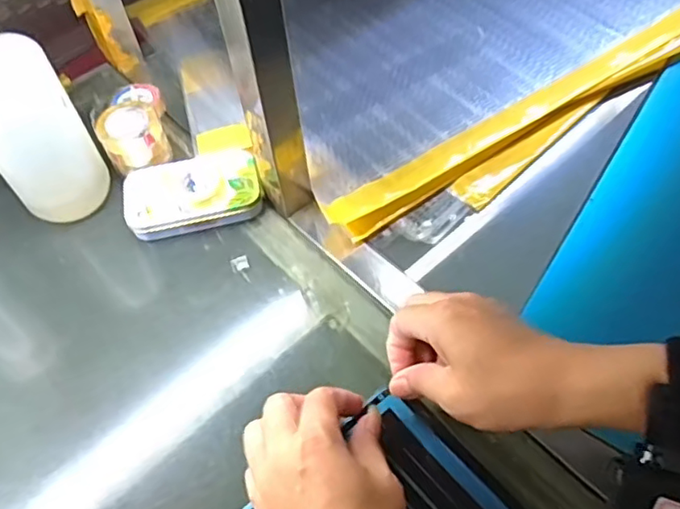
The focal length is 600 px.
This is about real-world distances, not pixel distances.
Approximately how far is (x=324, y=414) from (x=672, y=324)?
0.661 meters

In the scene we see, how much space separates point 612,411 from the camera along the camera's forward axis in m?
0.290

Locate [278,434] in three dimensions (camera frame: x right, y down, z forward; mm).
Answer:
(-35, 102, 340)

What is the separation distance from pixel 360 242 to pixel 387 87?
0.583ft

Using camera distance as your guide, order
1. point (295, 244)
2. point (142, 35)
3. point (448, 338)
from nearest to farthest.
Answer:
point (448, 338)
point (295, 244)
point (142, 35)

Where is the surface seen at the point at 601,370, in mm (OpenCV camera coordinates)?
(127, 56, 292)

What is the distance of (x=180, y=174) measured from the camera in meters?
0.493

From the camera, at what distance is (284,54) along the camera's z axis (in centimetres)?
38.5

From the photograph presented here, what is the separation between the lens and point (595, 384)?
0.956 ft

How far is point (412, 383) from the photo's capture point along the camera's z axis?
0.374 metres

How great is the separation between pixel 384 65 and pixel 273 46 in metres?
0.236

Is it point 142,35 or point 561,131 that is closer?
point 561,131

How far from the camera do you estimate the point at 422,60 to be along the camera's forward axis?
23.08 inches

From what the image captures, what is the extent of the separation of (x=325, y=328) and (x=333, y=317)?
0.011m

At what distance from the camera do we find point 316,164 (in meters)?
0.517

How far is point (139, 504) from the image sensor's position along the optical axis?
376 mm

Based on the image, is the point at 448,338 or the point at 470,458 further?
the point at 470,458

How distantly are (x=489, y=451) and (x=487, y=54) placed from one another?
38.0cm

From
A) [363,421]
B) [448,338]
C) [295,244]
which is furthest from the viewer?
[295,244]

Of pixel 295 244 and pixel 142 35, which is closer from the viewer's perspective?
pixel 295 244

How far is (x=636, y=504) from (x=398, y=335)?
0.156 m

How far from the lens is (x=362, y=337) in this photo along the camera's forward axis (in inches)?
17.34

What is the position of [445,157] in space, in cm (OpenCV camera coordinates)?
(9.0, -8.2, 50.7)
